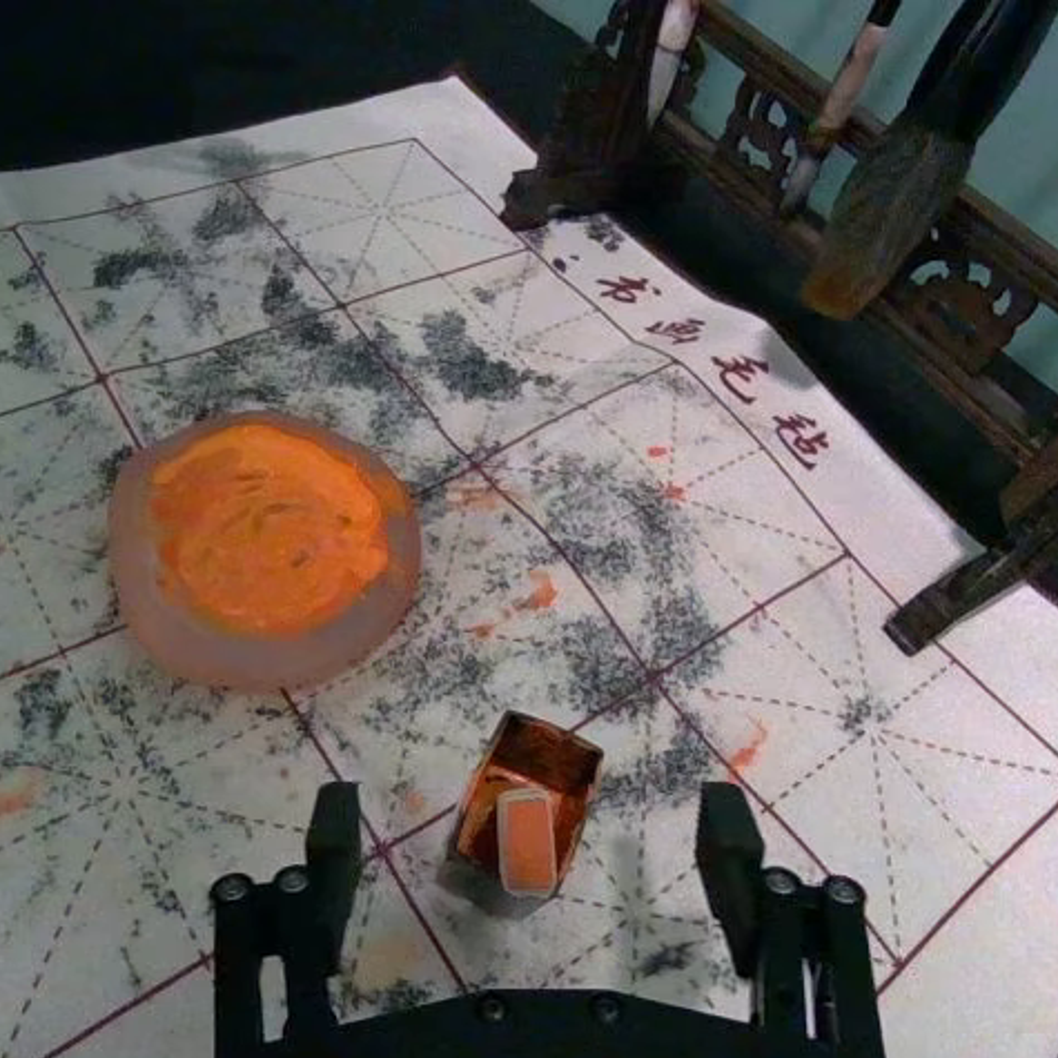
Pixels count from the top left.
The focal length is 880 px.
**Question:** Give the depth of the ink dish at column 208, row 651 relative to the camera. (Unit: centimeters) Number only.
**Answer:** 24.8

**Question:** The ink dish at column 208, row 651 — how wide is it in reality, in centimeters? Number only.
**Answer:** 9.3

